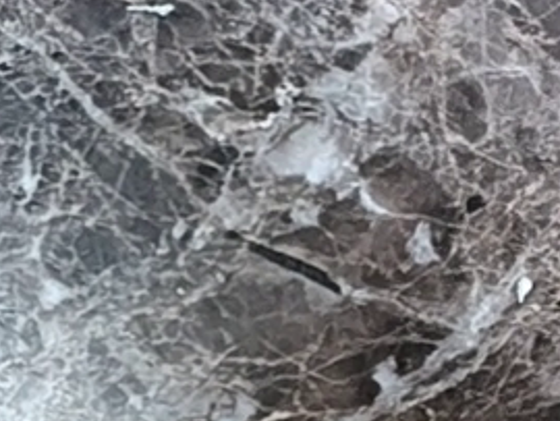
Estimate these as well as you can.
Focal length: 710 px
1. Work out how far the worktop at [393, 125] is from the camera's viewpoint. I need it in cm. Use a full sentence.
The range from the camera to the worktop at [393, 125] is 12.1 cm.
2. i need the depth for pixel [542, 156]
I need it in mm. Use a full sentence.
In this image, the depth of pixel [542, 156] is roughly 119 mm.
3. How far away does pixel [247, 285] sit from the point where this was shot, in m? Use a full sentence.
Seen from the camera, pixel [247, 285] lies at a depth of 0.120 m.
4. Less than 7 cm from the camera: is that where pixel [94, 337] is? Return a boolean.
false
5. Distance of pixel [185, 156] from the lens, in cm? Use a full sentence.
In camera coordinates, pixel [185, 156] has a depth of 12.2 cm.
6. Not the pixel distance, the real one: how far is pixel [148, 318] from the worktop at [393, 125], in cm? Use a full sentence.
The estimated distance from the worktop at [393, 125] to pixel [148, 318] is 5.4 cm.
